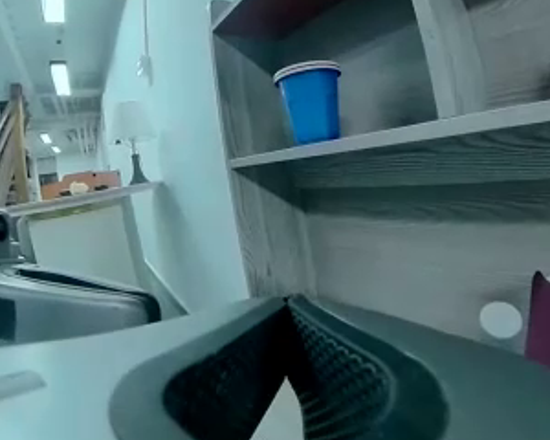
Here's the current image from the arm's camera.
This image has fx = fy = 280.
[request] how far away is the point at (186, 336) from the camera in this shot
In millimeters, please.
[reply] 82 millimeters
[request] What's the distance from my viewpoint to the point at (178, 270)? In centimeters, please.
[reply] 139.4 centimeters
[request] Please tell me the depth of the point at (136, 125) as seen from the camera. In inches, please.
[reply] 42.9 inches
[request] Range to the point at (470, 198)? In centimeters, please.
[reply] 26.5 centimeters
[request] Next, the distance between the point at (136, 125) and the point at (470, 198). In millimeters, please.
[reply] 1223 millimeters
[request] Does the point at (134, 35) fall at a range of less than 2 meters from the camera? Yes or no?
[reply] Yes
